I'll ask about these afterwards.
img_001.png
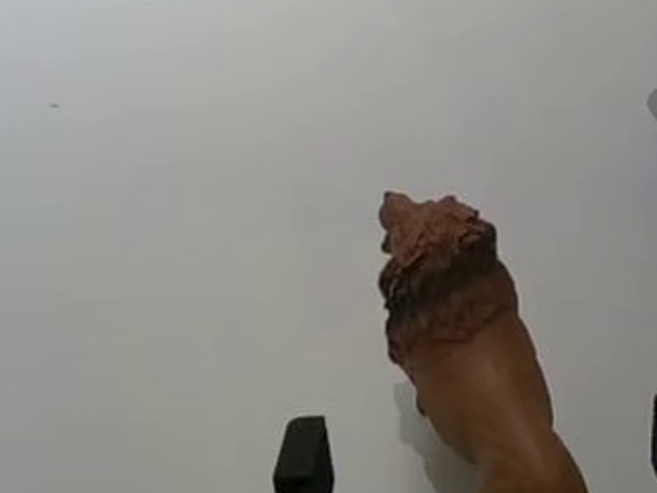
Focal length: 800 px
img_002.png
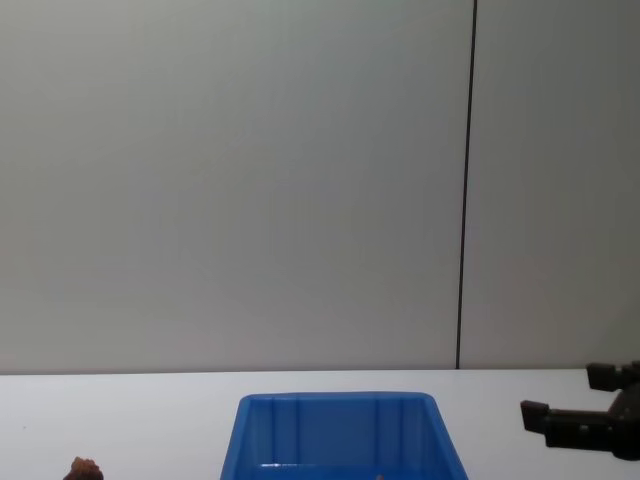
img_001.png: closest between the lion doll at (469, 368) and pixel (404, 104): the lion doll at (469, 368)
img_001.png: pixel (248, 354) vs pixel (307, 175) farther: pixel (307, 175)
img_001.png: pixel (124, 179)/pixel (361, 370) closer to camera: pixel (361, 370)
